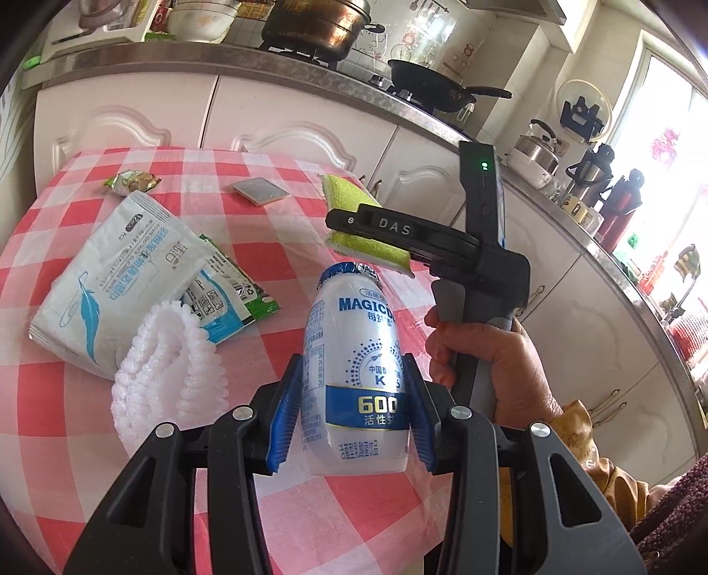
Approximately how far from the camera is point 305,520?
119mm

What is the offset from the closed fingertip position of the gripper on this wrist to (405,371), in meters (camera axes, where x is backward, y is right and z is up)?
(0.027, 0.020, 0.004)

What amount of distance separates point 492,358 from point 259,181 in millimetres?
370

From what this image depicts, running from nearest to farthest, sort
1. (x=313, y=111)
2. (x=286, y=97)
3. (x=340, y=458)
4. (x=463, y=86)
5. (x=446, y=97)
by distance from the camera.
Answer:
(x=340, y=458) < (x=286, y=97) < (x=313, y=111) < (x=446, y=97) < (x=463, y=86)

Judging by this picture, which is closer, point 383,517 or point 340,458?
point 340,458

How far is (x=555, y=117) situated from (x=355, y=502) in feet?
5.14

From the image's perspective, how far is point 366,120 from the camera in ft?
1.68

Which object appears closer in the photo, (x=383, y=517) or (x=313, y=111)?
(x=383, y=517)

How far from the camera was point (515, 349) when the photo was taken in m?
0.16

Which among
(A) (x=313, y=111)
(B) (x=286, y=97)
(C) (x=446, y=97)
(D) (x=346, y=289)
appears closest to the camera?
(D) (x=346, y=289)

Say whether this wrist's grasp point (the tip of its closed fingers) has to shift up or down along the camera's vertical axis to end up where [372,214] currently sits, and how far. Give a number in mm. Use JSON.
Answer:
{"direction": "up", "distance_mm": 88}

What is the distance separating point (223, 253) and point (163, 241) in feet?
0.22

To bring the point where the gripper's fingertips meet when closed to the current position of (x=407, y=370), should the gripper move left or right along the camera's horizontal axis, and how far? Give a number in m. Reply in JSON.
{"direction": "right", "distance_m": 0.021}

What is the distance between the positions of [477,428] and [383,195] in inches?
27.74

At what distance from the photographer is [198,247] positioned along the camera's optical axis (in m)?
0.19

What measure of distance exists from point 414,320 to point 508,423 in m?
0.16

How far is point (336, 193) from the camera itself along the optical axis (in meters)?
0.25

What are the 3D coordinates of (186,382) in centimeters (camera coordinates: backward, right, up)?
(-10.1, -7.6, -4.1)

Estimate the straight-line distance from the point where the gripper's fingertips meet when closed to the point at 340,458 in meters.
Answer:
0.05

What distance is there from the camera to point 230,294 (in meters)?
0.19

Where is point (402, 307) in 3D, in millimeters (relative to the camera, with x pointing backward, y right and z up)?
(-303, 52, -16)

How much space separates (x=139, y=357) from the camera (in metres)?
0.09

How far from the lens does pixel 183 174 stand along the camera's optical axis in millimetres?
314

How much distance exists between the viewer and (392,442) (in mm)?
86

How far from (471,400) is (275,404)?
154 mm

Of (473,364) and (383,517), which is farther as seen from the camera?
(473,364)

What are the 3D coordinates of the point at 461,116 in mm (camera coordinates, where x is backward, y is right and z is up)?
(-922, 454, 750)
